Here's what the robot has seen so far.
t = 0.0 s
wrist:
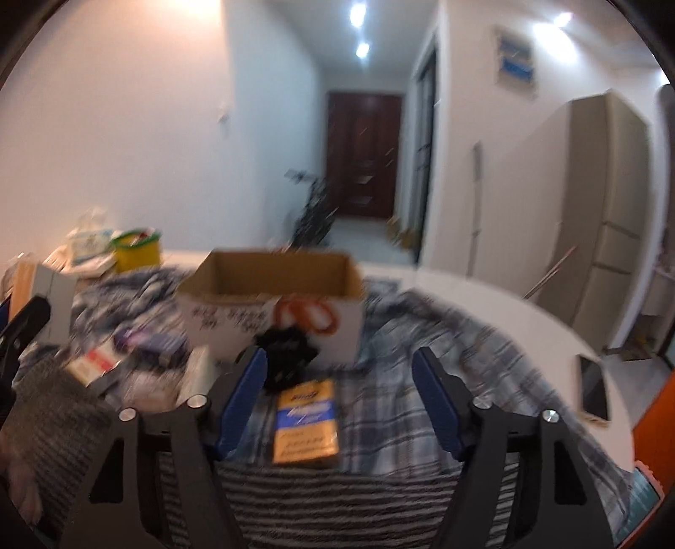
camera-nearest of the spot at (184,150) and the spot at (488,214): The spot at (184,150)
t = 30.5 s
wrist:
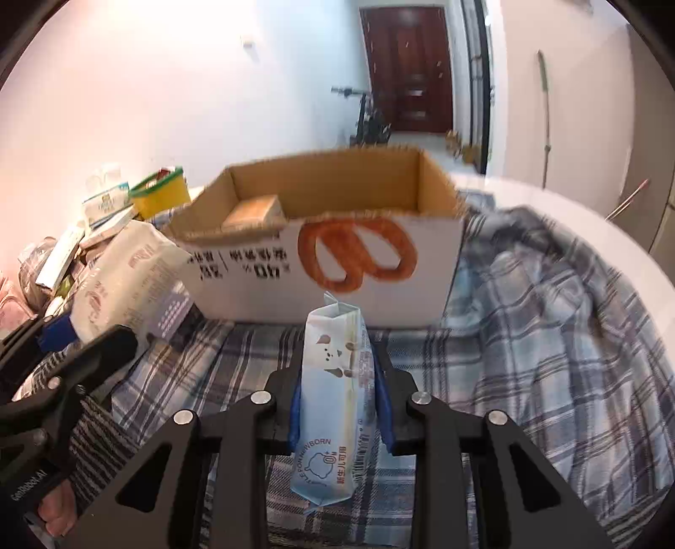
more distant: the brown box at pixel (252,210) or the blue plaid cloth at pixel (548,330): The brown box
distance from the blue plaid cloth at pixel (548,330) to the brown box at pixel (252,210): 28.8 centimetres
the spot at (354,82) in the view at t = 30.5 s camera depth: 237.8 centimetres
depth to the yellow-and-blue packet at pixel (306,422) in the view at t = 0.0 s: 20.5 centimetres
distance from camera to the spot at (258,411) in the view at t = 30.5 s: 7.1 centimetres
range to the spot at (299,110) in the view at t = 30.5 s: 144.6 centimetres
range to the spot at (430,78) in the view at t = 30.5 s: 271.7 centimetres
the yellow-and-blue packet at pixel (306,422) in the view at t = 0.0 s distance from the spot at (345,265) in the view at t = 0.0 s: 22.6 centimetres
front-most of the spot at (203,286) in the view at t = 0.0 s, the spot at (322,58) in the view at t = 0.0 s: The spot at (203,286) in the view at t = 0.0 s
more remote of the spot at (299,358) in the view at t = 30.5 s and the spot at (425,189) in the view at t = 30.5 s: The spot at (425,189) in the view at t = 30.5 s
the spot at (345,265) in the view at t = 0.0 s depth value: 37.2 centimetres
